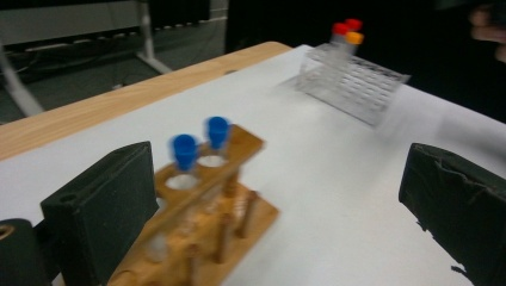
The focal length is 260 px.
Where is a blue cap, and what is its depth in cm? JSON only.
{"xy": [218, 126], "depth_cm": 17.0}
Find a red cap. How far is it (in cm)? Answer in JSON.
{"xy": [339, 28], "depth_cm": 39.1}
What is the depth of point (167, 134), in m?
0.340
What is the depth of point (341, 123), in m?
0.417
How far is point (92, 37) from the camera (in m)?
1.888
